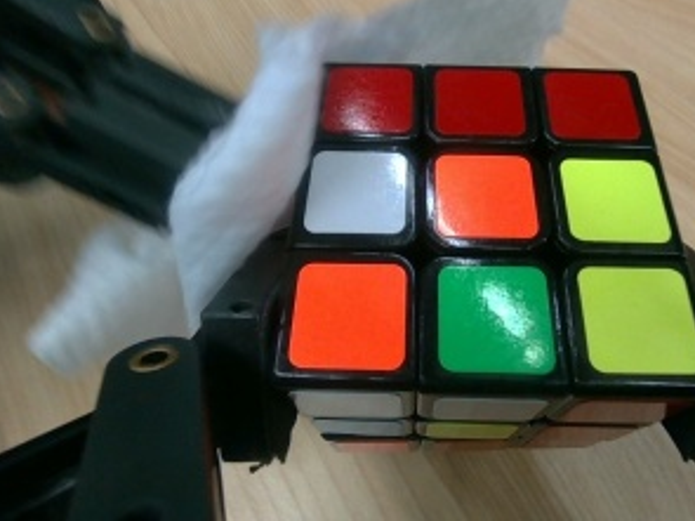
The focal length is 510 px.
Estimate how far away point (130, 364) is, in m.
0.062
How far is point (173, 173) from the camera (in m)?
0.089
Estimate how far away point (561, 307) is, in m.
0.061
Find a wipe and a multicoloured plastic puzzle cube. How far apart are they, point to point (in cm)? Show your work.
Wipe: pixel (224, 185), depth: about 7.2 cm
Multicoloured plastic puzzle cube: pixel (488, 328), depth: about 5.9 cm
Offset in the image plane: about 3.9 cm
Depth offset = 7.2 - 5.9 = 1.3 cm
Total distance = sqrt(offset in the image plane^2 + depth offset^2) = sqrt(3.9^2 + 1.3^2) = 4.1 cm
